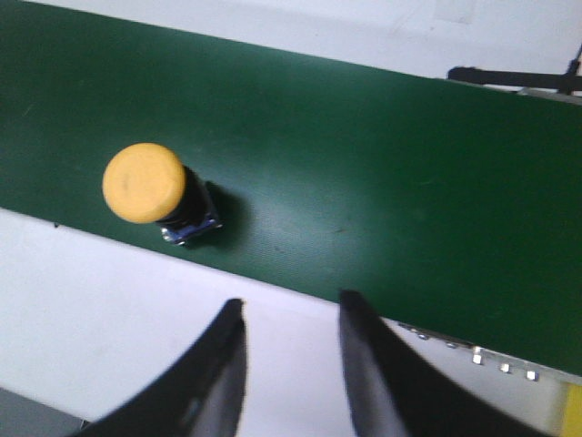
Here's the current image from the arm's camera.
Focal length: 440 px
the yellow button near (144, 177) width (real): 1.4 inches
the yellow button near (144, 177) z distance from camera: 7.9 inches
